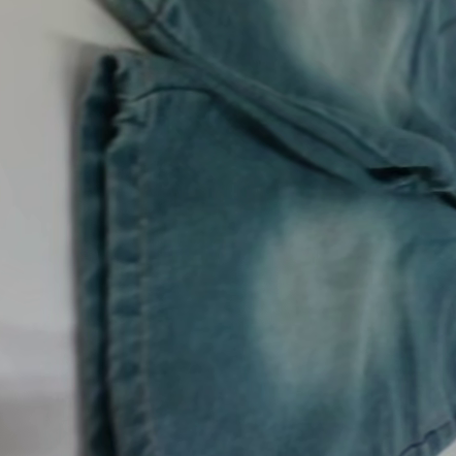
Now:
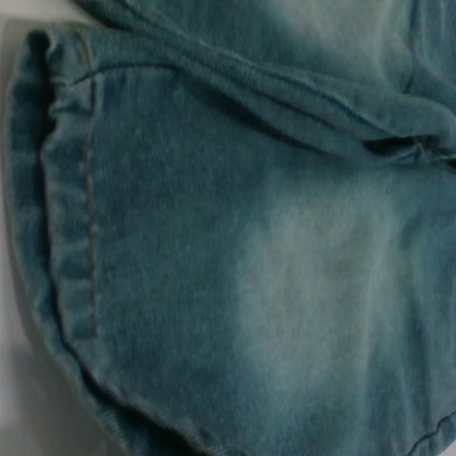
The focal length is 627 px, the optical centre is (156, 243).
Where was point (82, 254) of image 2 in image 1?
[131, 242]
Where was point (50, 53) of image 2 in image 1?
[117, 74]
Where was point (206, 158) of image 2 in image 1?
[233, 171]
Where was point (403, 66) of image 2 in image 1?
[404, 106]
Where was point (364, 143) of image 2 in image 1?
[368, 170]
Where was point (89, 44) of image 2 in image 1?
[147, 69]
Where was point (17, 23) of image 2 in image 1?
[87, 47]
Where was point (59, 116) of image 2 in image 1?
[120, 125]
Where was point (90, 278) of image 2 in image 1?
[137, 262]
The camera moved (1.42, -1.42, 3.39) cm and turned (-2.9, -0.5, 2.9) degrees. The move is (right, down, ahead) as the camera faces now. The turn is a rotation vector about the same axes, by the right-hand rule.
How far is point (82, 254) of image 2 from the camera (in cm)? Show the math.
Same point in image 1: (131, 242)
Lens distortion: small
With the camera's turn undone = (131, 242) rotated by (2.9, 0.5, -2.9) degrees = (136, 211)
Shift in x = 136 - 82 = 54 px
Pixels from centre = 136 - 156 = -20 px
Depth = (focal length * move right - pixels from centre * move ahead) / shift = (627 * 1.42 - (-20) * 3.39) / 54 = (890.34 - (-67.8)) / 54 = 958.14 / 54 = 17.7 cm
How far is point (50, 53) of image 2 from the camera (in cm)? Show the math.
Same point in image 1: (117, 74)
Lens distortion: small
With the camera's turn undone = (117, 74) rotated by (2.9, 0.5, -2.9) degrees = (113, 42)
Shift in x = 113 - 50 = 63 px
Pixels from centre = 113 - 156 = -43 px
Depth = (focal length * move right - pixels from centre * move ahead) / shift = (627 * 1.42 - (-43) * 3.39) / 63 = (890.34 - (-145.77)) / 63 = 1036.11 / 63 = 16.4 cm
